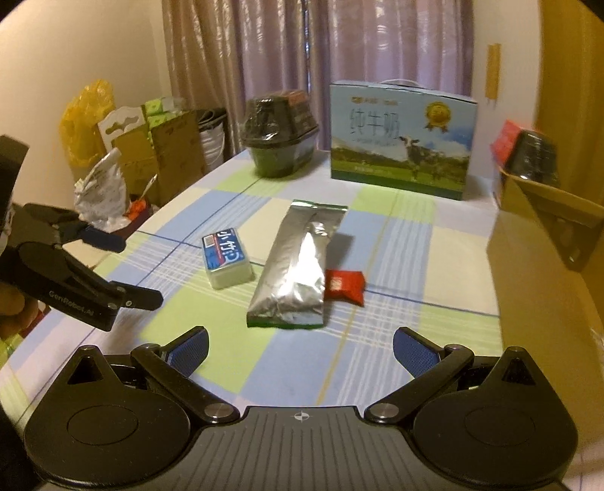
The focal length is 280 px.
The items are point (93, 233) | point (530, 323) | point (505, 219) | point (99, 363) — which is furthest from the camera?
point (505, 219)

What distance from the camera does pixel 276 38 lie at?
1.079 metres

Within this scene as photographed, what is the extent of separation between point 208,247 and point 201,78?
155.1cm

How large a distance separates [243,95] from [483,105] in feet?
3.847

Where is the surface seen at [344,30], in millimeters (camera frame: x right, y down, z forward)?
(199, -1086, 979)

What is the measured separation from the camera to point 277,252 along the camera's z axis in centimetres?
32.2

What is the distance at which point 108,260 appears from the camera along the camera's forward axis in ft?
1.287

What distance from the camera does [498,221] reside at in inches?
12.45

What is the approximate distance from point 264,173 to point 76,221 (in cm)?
41.2

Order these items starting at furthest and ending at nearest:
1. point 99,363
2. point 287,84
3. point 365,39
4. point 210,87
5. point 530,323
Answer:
1. point 210,87
2. point 287,84
3. point 365,39
4. point 530,323
5. point 99,363

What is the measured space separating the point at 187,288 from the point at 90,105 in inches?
50.42

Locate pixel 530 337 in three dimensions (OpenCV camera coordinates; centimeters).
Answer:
(20.1, 6.5, 18.2)

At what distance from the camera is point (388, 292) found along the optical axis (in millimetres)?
317

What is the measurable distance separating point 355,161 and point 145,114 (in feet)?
3.930

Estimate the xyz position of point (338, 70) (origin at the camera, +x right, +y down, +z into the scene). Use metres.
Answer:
(0.176, -0.912, 1.109)

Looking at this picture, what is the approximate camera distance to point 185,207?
496 millimetres

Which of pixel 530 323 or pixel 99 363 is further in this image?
pixel 530 323

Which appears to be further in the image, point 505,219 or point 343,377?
point 505,219

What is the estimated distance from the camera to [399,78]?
1.033 meters

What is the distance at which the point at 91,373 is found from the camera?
0.064 m

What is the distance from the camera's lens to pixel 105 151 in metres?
1.002

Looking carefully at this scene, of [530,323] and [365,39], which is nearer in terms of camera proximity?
[530,323]

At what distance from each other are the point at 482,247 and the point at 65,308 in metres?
0.481
